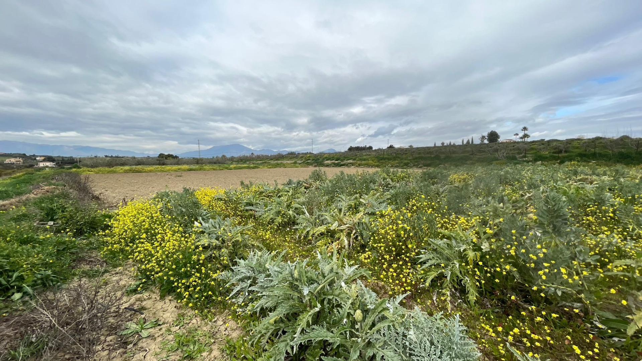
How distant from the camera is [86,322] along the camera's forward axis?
2531mm

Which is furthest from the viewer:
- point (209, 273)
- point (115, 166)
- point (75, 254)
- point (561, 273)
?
point (115, 166)

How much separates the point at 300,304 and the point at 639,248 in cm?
437

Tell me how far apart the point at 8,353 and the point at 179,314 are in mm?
1495

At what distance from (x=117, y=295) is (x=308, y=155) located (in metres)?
64.8

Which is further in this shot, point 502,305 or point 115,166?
point 115,166

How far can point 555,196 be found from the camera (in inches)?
132

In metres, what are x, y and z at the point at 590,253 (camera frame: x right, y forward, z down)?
(3.41, 2.94, 0.92)

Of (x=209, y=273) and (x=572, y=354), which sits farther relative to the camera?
(x=209, y=273)

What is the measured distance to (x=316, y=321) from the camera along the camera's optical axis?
2.54m

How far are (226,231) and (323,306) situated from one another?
9.74 feet

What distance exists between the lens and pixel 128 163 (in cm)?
4600

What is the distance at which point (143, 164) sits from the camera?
152 feet

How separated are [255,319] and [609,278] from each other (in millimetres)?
4279

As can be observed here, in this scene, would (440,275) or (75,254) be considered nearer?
(440,275)

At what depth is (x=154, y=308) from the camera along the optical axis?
3465 mm

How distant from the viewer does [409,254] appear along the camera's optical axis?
4.07 m

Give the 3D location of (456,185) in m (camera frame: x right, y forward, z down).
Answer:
(4.18, 7.18, 0.15)

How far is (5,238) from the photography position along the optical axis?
4418mm

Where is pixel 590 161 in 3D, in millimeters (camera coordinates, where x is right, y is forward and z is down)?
(21849, 18812, -1504)

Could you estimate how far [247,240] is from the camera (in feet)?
16.2

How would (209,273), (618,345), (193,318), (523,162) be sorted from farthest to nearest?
(523,162) > (209,273) > (193,318) > (618,345)

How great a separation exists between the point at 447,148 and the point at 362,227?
2.72 metres
